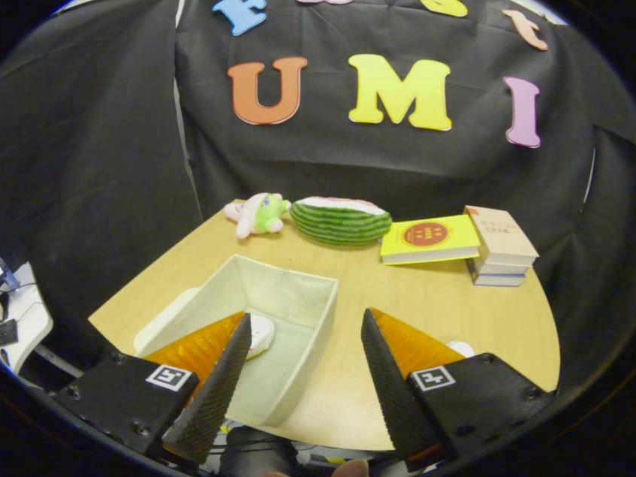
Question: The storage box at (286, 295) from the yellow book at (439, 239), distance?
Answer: It's about 44.3 cm.

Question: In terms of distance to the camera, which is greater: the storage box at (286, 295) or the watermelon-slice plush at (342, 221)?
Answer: The watermelon-slice plush lies farther out.

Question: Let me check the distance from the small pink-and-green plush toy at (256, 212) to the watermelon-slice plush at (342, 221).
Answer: Close to 26.3 cm.

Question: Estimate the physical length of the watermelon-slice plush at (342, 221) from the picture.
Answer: I'd say 28.9 cm.

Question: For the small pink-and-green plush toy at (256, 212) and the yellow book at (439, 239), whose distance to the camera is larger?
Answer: It's the small pink-and-green plush toy.

